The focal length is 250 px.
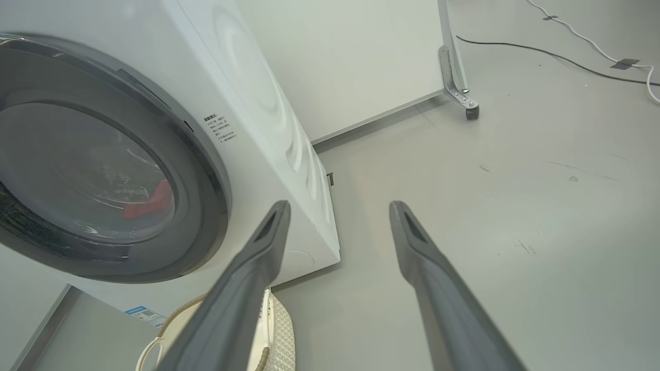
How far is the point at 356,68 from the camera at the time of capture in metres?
0.873

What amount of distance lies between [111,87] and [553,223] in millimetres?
770

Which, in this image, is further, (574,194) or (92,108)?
(574,194)

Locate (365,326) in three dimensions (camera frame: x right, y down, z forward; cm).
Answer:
(7.3, 28.2, 49.6)

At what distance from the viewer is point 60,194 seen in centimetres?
46.0

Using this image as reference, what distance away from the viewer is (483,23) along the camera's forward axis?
4.751ft

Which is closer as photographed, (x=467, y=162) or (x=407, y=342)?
(x=407, y=342)

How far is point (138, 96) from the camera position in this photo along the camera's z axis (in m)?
0.305

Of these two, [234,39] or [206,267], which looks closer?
[234,39]

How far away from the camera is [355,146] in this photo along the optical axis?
3.310 ft

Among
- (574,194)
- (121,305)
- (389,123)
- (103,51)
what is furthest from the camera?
(389,123)

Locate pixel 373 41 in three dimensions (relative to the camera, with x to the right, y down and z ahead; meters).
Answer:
(0.144, -0.467, 0.823)

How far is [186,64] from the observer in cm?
31.8

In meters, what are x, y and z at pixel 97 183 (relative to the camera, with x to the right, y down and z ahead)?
(-0.448, -0.002, 0.476)

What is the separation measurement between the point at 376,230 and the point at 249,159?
15.60 inches

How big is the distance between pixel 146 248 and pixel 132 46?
357 millimetres

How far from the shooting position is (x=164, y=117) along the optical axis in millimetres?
322

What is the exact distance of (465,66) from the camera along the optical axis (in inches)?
45.14

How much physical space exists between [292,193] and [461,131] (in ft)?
2.132

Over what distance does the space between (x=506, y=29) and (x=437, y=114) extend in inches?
32.43

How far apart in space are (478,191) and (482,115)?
35.9 centimetres

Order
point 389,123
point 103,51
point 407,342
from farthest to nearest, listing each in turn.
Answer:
point 389,123 > point 407,342 > point 103,51

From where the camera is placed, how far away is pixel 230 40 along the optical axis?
435mm
